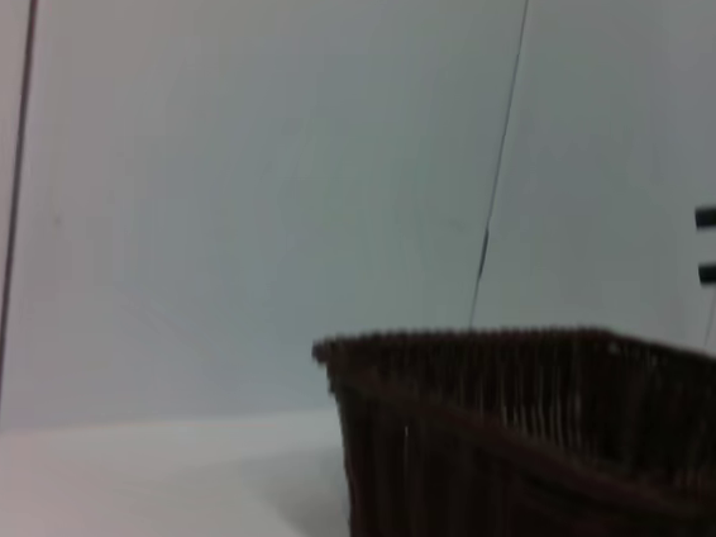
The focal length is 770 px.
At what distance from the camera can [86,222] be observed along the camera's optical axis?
478 mm

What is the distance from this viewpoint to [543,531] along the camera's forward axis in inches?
12.55

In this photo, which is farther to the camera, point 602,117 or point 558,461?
point 602,117

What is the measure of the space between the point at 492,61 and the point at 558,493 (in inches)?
15.69

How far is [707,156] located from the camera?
812mm

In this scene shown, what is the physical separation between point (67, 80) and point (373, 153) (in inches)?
8.73

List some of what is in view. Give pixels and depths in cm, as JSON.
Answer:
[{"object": "pale grey panelled wall", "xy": [246, 189], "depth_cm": 53.1}, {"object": "dark brown upright strip", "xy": [15, 202], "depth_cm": 45.3}]

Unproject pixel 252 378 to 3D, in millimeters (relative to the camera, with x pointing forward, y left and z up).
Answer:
(574, 79, -82)

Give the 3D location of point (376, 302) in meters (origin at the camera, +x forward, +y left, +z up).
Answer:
(0.617, -0.015, -0.027)

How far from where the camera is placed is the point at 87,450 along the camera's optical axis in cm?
48.8

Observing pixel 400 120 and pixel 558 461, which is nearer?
pixel 558 461

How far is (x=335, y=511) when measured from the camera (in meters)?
0.470

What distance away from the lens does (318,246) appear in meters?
0.574

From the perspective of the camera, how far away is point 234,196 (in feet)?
1.732

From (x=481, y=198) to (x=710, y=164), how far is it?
315 millimetres

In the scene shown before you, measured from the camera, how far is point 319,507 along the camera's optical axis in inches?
18.54

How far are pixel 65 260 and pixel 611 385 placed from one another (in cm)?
38.2

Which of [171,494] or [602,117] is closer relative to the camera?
[171,494]
